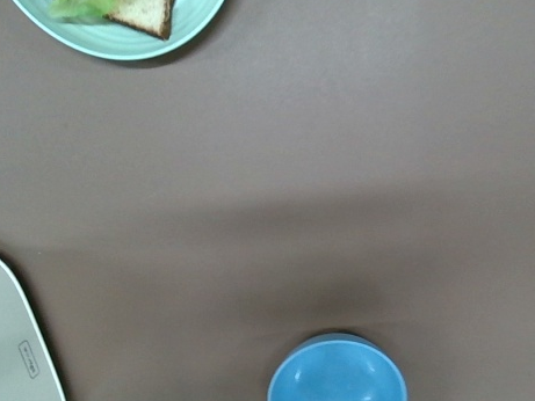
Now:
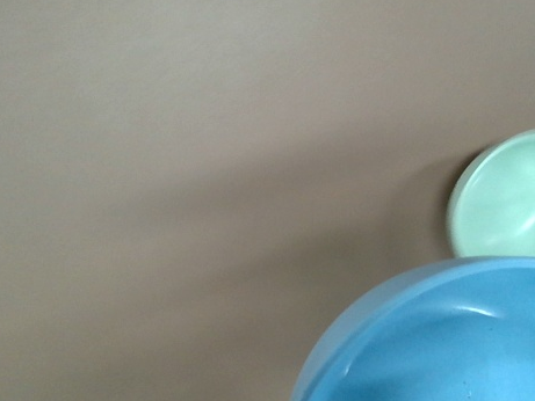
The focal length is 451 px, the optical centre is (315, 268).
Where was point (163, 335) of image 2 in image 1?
[408, 297]
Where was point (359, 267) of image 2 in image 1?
out of view
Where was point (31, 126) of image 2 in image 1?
[379, 90]
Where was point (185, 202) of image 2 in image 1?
[475, 182]
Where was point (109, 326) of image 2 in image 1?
[368, 277]
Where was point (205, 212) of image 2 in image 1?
[489, 195]
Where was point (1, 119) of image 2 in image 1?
[359, 79]
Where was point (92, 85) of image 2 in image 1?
[441, 65]
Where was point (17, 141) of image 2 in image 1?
[363, 100]
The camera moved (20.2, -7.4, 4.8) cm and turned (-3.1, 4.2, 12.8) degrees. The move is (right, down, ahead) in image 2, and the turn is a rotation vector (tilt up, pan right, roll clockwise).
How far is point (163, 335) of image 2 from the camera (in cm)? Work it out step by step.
In image 1: (408, 297)
Lens distortion: small
With the camera's turn undone = (408, 297) rotated by (3.1, -4.2, -12.8) degrees = (376, 255)
Disparity in x = 376 - 163 = 213 px
Pixels from centre = 376 - 315 = 61 px
Depth = (focal length * move right - pixels from centre * move ahead) / disparity = (451 * 20.2 - 61 * 4.8) / 213 = (9110.2 - 292.8) / 213 = 8817.4 / 213 = 41.4 cm
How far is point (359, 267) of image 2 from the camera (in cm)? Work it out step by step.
In image 1: out of view, so can't triangulate
Estimated depth: about 41.7 cm
